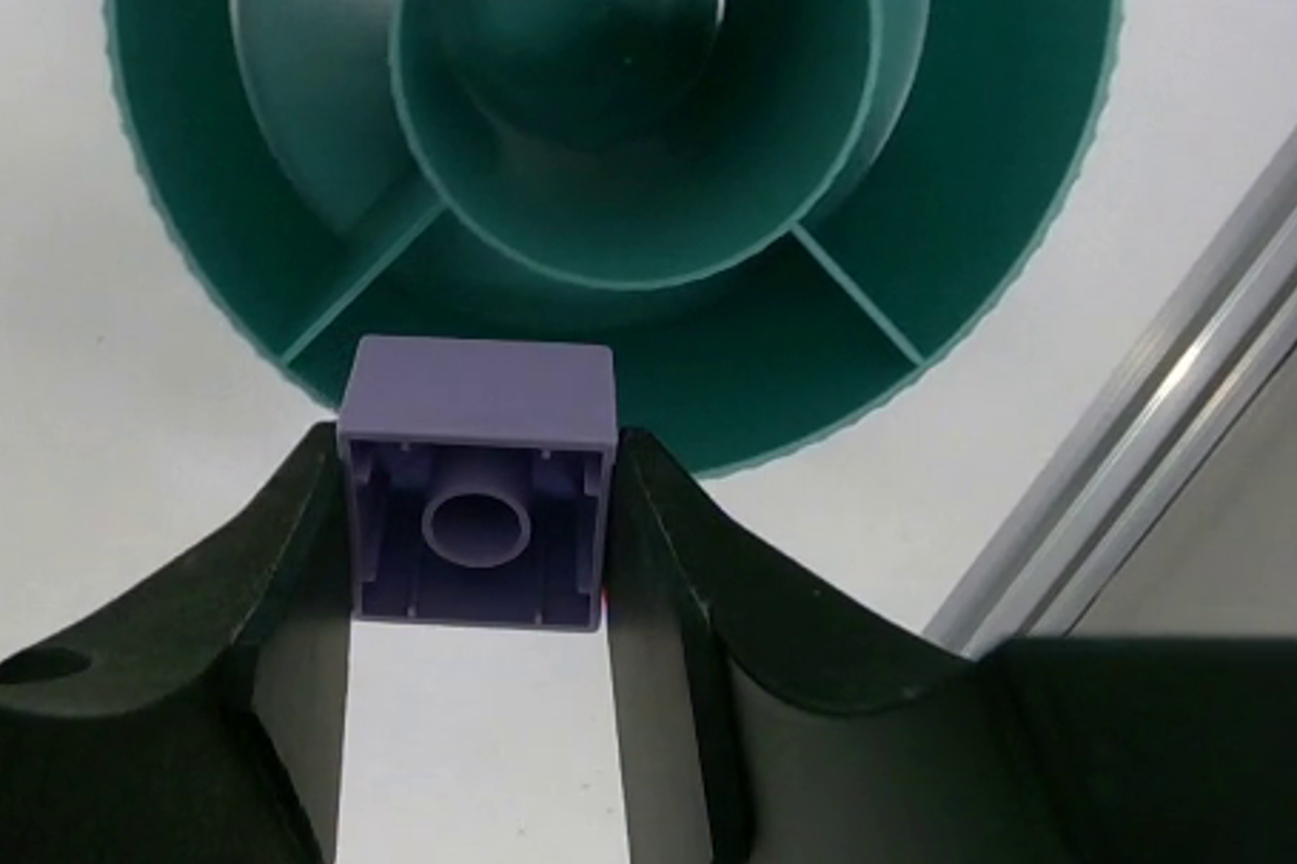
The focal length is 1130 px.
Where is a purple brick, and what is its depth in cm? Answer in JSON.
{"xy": [477, 443], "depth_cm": 12.9}
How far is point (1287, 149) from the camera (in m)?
0.27
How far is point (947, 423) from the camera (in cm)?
28.8
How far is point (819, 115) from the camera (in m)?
0.15
